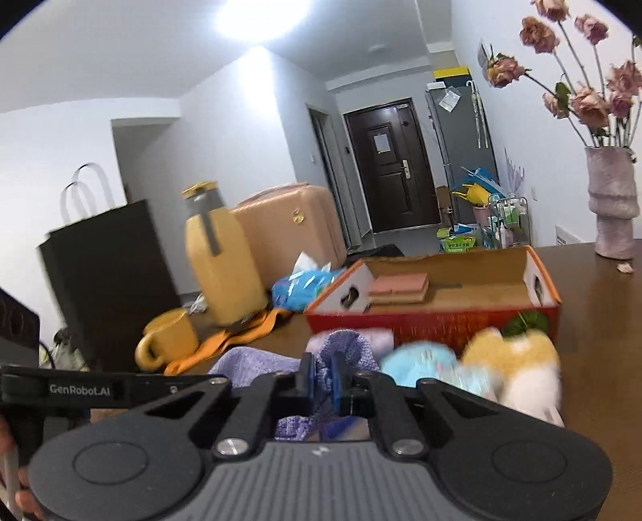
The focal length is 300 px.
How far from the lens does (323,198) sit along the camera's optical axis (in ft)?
2.280

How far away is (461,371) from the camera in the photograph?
0.792ft

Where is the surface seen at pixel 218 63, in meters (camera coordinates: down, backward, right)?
(-2.511, -2.466, -1.158)

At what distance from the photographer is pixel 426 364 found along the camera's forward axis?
0.955 ft

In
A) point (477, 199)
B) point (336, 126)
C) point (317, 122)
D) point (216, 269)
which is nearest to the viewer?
point (216, 269)

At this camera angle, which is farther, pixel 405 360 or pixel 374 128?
pixel 374 128

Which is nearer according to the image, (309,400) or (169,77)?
(309,400)

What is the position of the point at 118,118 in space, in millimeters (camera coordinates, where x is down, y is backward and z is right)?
(-1854, -2270, -2202)

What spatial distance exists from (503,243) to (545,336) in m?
2.005

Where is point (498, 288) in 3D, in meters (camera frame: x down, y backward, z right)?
(-0.002, -0.466, 0.313)

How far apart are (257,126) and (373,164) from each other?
94.82 inches

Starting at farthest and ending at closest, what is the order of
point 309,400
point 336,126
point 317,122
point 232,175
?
point 336,126
point 317,122
point 232,175
point 309,400

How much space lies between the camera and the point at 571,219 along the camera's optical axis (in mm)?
998

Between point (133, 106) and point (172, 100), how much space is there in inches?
25.79

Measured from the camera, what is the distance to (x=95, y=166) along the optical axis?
6.922 feet

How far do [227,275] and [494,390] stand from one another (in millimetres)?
540

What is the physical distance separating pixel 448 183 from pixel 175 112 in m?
3.402

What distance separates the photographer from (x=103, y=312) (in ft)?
1.508

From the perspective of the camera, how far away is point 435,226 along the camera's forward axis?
443.9 cm

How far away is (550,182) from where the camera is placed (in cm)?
117.2

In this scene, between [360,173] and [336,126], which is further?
[360,173]

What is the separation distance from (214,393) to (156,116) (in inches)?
153.80

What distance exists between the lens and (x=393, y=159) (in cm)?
443.5
